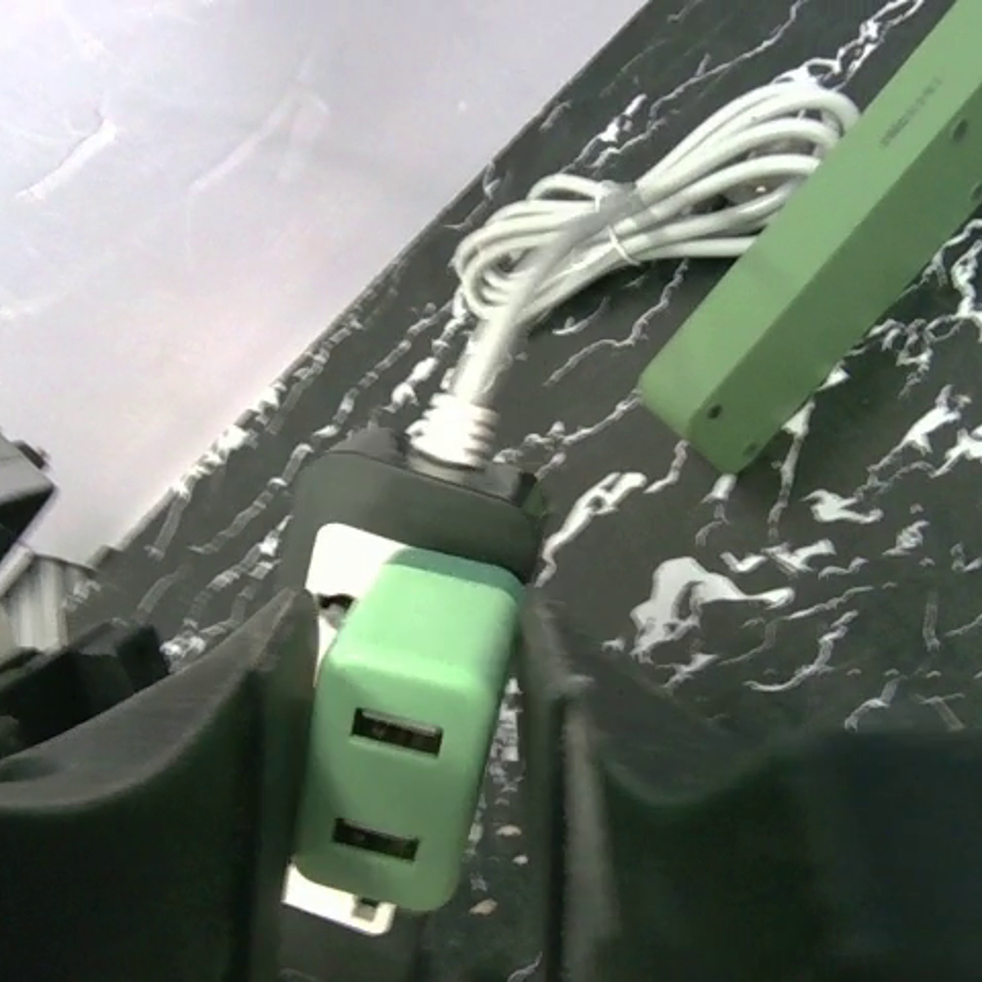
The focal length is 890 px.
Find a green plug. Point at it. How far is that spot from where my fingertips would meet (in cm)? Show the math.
Where the fingertips would meet: at (414, 605), depth ≈ 14.9 cm
Green plug: at (414, 665), depth ≈ 11.5 cm
Forward = object depth - fingertip depth = 11.5 - 14.9 = -3.4 cm
Right of the fingertips ≈ 0.2 cm
Down from the fingertips ≈ 0.4 cm
Straight-line distance = √(forward² + right² + down²) = √((-3.4)² + 0.2² + 0.4²) = 3.4 cm
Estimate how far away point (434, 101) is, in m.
0.462
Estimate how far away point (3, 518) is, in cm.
18.6
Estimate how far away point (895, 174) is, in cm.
26.8
